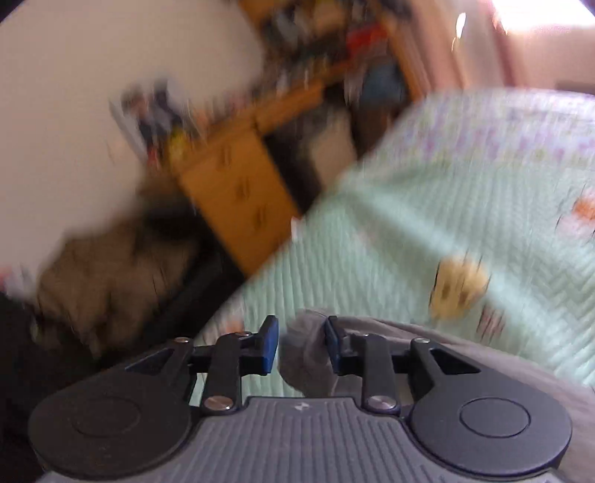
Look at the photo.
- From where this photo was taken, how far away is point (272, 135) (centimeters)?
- Maybe 130.7 cm.
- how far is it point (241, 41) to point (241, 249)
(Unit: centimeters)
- Around 165.6 cm, point to point.
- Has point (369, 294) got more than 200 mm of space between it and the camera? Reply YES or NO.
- YES
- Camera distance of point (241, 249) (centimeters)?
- About 118.2 cm.
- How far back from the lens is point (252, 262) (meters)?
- Point (252, 262) sits about 1.215 m away.
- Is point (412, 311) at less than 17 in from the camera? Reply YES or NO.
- YES
